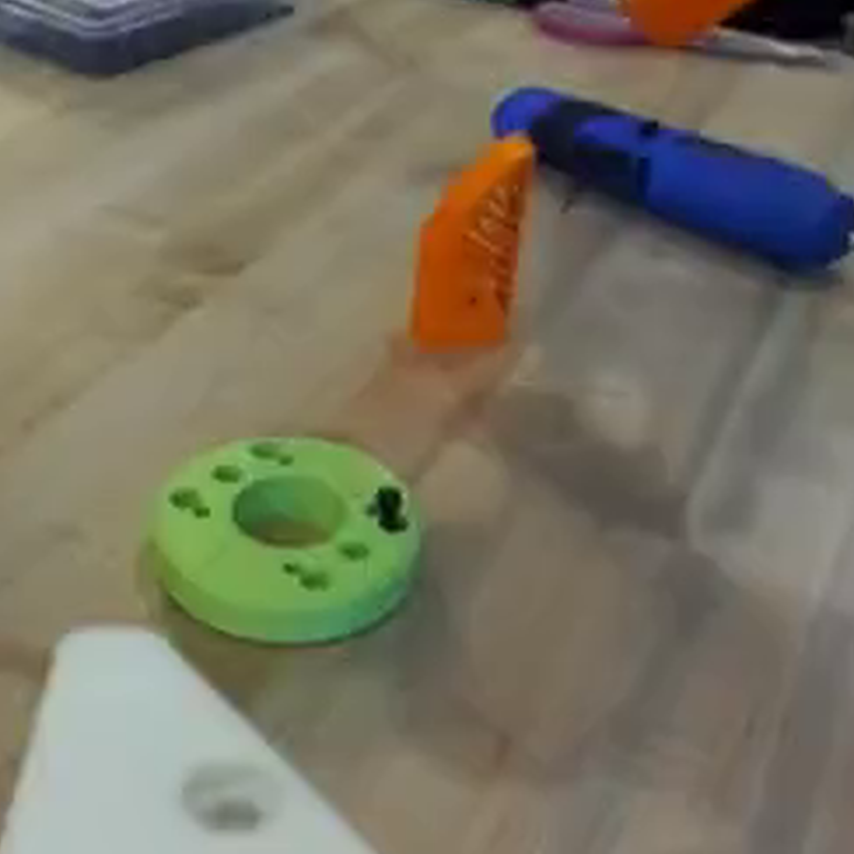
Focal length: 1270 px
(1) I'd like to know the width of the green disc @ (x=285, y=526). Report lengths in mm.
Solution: 85 millimeters
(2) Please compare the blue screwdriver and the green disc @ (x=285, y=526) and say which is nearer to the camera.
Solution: The green disc
